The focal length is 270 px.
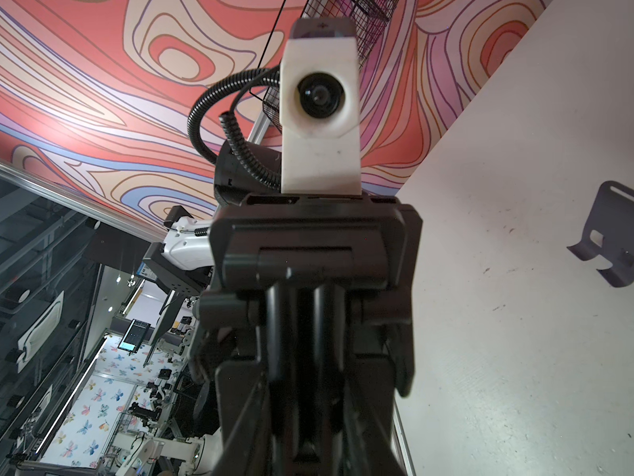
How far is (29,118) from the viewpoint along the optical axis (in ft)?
2.017

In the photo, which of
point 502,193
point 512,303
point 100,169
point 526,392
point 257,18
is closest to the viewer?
point 526,392

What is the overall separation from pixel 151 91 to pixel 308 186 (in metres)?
0.669

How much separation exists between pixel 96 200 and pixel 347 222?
912mm

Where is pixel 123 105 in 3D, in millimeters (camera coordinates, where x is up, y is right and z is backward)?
(288, -452, -610)

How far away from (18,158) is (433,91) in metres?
1.052

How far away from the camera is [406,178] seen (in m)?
0.747

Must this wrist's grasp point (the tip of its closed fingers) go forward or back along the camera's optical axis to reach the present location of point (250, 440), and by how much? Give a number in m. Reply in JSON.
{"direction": "back", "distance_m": 0.037}

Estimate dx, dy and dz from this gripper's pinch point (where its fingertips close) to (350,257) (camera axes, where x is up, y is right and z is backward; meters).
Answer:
(0.045, 0.011, 0.017)

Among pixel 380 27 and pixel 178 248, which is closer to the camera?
pixel 178 248

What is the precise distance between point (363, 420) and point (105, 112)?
2.680ft

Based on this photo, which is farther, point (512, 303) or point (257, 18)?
point (257, 18)

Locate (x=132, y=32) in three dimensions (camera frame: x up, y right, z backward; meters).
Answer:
(0.394, -0.380, -0.537)

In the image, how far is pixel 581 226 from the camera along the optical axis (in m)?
0.328

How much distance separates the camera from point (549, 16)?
1.625 ft

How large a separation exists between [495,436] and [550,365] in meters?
0.100

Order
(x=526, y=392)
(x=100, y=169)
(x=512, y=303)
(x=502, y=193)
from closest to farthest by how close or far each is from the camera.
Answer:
(x=526, y=392) → (x=512, y=303) → (x=502, y=193) → (x=100, y=169)

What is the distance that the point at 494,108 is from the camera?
0.523m

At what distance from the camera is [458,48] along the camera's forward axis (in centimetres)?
59.3

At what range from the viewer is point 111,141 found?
0.652 meters

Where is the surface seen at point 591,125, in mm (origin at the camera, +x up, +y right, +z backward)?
(139, 365, -363)

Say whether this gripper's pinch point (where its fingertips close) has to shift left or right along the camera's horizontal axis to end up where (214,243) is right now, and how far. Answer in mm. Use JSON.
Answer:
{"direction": "left", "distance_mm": 33}

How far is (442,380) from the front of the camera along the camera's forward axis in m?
0.397

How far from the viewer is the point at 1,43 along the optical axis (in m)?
0.533

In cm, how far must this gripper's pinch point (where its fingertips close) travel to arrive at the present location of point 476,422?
35.7

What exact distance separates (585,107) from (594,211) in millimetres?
159

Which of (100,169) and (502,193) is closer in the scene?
(502,193)
